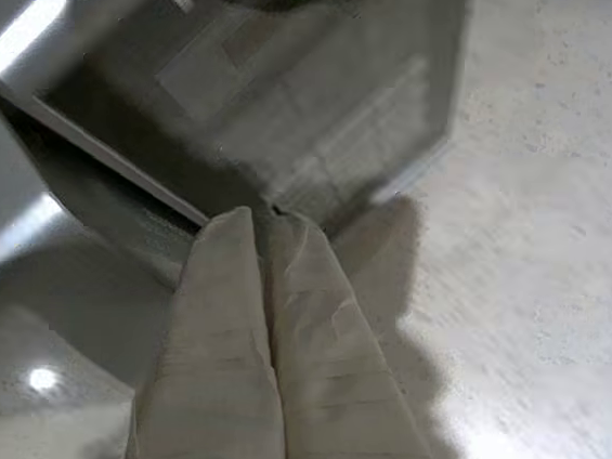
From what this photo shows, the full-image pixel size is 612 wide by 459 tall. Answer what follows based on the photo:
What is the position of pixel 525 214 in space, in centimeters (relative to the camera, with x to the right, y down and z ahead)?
(10.6, -0.6, 36.7)

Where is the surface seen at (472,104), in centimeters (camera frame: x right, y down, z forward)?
(8.3, -6.3, 38.0)

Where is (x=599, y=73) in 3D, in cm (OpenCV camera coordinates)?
(14.1, -7.6, 37.4)

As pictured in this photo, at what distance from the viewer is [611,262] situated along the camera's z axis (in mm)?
358

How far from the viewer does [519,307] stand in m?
0.360

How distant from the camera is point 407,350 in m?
0.365

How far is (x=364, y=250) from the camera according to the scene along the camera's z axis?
37.6 cm

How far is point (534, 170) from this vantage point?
0.370m

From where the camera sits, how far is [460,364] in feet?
1.181

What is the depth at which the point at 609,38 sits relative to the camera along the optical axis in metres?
0.376

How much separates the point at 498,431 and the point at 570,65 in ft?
0.606

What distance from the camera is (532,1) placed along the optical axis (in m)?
0.384

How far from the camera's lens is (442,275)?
1.206ft
